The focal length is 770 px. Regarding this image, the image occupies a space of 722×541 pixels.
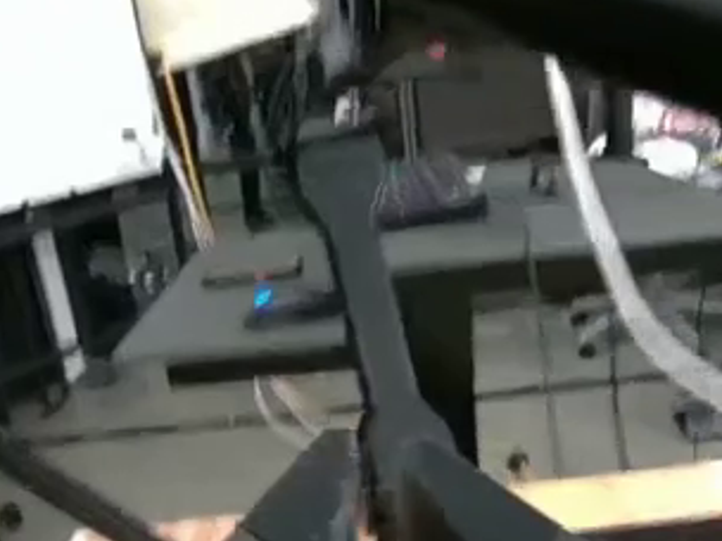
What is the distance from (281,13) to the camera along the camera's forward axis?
10.988 feet

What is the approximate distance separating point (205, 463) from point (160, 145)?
1376mm

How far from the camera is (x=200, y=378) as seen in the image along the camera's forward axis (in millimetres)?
916

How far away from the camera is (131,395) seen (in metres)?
3.194

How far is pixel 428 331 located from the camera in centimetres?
89.8

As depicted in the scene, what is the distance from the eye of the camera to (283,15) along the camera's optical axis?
3.355 meters

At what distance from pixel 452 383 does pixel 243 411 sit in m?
2.103

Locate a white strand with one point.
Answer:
[673,364]

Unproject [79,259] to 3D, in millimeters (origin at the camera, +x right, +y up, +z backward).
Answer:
(-1213, 45, -3225)

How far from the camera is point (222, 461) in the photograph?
8.306 ft

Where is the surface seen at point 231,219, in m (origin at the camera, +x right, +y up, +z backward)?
(-0.621, 0.239, -3.643)

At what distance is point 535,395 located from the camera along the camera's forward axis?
280.8 centimetres

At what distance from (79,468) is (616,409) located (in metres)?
1.869

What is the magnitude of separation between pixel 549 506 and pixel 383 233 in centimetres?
42.2

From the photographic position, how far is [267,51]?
3565 mm

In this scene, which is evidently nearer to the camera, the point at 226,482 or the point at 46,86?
the point at 226,482

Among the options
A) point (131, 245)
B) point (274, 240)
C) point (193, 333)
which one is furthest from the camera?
point (131, 245)

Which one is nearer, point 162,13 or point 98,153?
point 98,153
